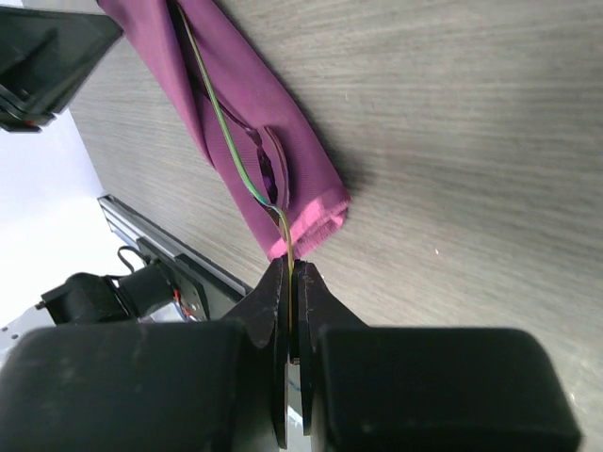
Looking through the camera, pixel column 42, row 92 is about 0.231 m away.
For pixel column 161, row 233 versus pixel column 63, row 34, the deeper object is pixel column 161, row 233.
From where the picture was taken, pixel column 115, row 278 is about 0.492 m away.
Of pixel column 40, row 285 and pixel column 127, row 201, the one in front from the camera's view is pixel column 127, row 201.
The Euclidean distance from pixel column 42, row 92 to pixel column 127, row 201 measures 0.338 m.
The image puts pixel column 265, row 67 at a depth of 0.192 m.
